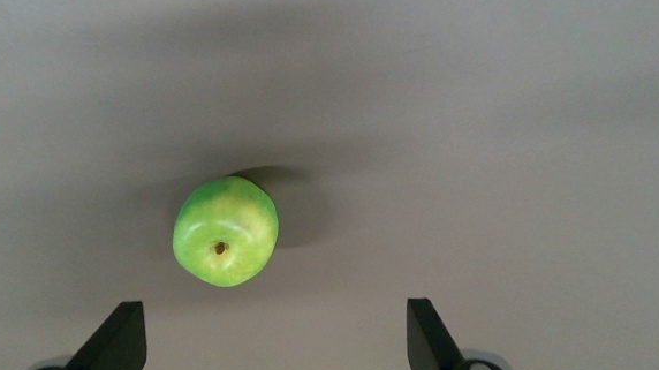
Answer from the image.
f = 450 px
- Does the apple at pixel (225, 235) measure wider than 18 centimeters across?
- no
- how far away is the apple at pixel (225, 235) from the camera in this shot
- 32.2 centimeters
